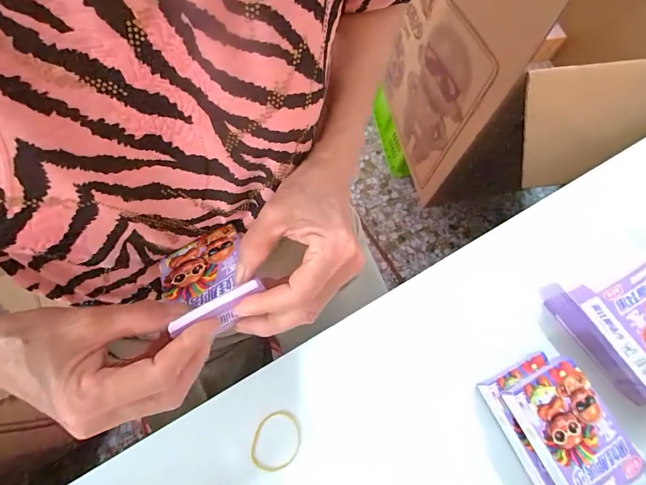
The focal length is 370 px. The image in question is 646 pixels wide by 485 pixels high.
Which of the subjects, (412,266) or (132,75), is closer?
(132,75)

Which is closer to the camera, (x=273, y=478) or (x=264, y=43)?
(x=264, y=43)

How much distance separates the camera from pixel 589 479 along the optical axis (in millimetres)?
293

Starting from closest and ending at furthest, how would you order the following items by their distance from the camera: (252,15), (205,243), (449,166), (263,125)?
(252,15) < (263,125) < (205,243) < (449,166)

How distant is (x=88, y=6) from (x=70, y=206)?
0.339ft

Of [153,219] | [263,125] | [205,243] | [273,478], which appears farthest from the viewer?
[273,478]

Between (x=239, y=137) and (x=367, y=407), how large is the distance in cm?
27.5

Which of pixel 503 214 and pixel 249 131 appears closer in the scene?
pixel 249 131

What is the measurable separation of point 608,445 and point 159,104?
40.5cm

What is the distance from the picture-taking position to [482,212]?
43.33 inches

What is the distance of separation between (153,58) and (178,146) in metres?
0.05

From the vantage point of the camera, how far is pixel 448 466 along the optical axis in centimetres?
33.6

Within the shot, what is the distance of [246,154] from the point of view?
9.13 inches

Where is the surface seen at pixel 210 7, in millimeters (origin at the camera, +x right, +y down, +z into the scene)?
(-55, -113, 168)

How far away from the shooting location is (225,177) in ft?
0.81

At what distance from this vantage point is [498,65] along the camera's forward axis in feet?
1.88

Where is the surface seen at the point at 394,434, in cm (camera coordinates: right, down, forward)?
(6.4, 17.5, 35.0)

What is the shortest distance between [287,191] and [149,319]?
0.396 feet

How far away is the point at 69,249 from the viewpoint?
0.728 feet

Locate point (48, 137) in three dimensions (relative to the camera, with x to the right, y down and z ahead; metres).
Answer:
(-0.135, -0.052, 0.171)

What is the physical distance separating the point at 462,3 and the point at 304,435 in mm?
663

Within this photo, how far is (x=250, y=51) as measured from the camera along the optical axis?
0.616 ft

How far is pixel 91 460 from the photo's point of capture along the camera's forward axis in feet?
2.84
